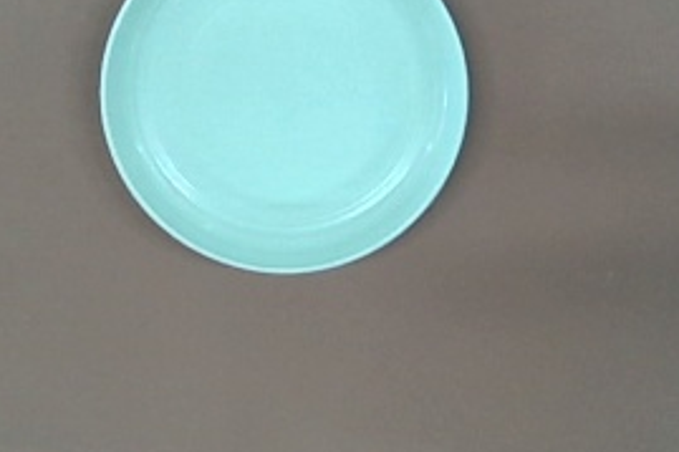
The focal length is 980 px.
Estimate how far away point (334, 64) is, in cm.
54.4
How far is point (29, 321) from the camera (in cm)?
59.2
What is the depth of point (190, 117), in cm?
55.3
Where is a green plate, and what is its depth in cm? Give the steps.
Location: (281, 94)
Endpoints: (99, 94), (468, 94)
Apparent size = 468 - 99 = 369 px
Actual size ~ 19.9 cm
Depth = focal length * actual size / apparent size = 980 * 19.9 / 369 = 52.9 cm
